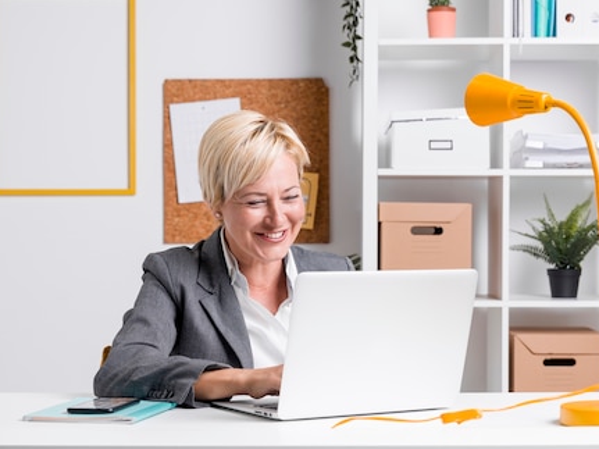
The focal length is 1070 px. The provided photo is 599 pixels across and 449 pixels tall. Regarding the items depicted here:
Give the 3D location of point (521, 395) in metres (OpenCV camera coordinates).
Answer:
(0.42, 0.32, 2.01)

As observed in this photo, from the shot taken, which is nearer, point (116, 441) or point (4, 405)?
point (116, 441)

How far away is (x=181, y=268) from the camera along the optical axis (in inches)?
89.0

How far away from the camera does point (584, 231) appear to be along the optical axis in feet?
11.0

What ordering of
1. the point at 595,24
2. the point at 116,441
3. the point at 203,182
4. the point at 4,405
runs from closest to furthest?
the point at 116,441, the point at 4,405, the point at 203,182, the point at 595,24

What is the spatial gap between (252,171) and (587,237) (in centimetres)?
150

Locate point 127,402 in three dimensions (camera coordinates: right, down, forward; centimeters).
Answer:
(-29, 30, 181)

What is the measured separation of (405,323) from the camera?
67.0 inches

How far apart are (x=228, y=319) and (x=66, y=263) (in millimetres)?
1565

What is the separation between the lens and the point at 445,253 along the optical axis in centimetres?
329

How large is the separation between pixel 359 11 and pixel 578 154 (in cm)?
88

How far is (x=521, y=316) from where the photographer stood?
3.61 metres

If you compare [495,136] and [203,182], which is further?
[495,136]

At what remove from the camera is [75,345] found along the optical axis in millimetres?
3654

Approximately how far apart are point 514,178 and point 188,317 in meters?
1.73

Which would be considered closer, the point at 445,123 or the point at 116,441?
the point at 116,441

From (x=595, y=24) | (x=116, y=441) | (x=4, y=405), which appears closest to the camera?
(x=116, y=441)

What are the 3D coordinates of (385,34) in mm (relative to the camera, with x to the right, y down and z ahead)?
(293, -647, 3637)

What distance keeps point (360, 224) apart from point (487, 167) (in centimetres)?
54

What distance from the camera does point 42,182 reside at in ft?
12.0

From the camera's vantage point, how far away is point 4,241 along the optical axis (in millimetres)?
3657

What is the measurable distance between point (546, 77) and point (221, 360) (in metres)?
1.91

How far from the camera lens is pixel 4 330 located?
366 cm
